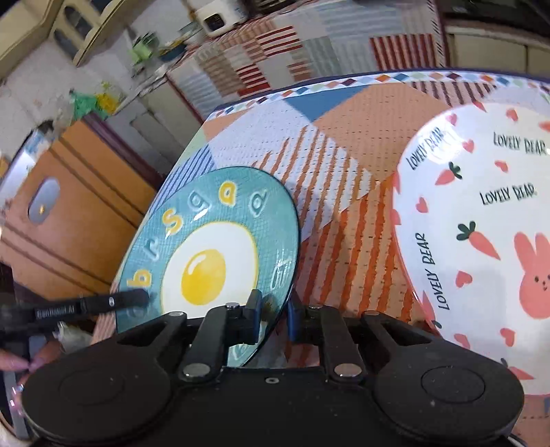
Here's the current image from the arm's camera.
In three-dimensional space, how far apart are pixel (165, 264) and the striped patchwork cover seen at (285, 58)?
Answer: 105.2 cm.
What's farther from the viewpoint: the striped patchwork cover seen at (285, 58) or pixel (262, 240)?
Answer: The striped patchwork cover seen at (285, 58).
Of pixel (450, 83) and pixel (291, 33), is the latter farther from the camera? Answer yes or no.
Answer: Yes.
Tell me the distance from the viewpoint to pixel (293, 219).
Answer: 16.9 cm.
